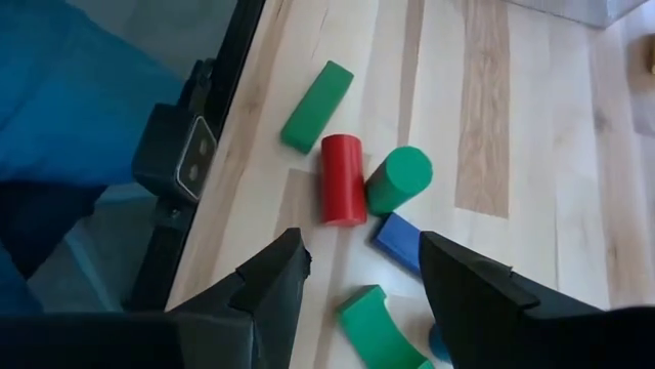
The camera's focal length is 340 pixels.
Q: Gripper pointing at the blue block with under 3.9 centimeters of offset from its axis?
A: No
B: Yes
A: A: No
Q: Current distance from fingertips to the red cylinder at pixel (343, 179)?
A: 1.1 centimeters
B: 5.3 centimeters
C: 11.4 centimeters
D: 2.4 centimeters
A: C: 11.4 centimeters
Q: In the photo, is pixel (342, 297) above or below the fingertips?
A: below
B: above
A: A: below
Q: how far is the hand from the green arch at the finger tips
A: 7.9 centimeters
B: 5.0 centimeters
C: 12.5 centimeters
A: C: 12.5 centimeters
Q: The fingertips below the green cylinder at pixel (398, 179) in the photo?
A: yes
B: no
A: A: yes
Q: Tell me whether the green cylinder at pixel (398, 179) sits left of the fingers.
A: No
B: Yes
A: A: No
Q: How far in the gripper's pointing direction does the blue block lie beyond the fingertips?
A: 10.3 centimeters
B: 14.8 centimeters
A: A: 10.3 centimeters
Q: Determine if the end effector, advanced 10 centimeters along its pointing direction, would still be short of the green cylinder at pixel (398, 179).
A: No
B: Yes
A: A: No
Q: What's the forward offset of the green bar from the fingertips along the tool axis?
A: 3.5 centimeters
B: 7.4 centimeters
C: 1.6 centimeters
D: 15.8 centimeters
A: D: 15.8 centimeters
